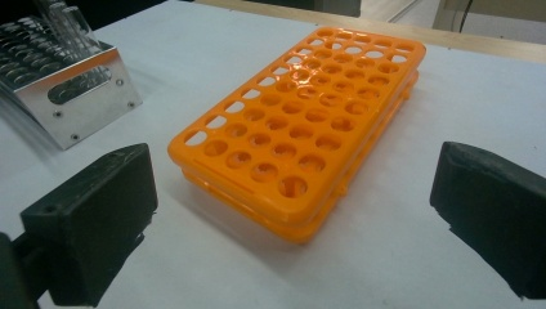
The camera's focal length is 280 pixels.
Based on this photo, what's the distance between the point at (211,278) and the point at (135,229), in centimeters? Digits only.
12.6
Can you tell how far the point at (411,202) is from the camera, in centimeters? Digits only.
21.2
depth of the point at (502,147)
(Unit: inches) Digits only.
9.4
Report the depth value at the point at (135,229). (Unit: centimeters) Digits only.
7.6
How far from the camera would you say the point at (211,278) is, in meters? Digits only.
0.186
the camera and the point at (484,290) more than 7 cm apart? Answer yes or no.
Yes
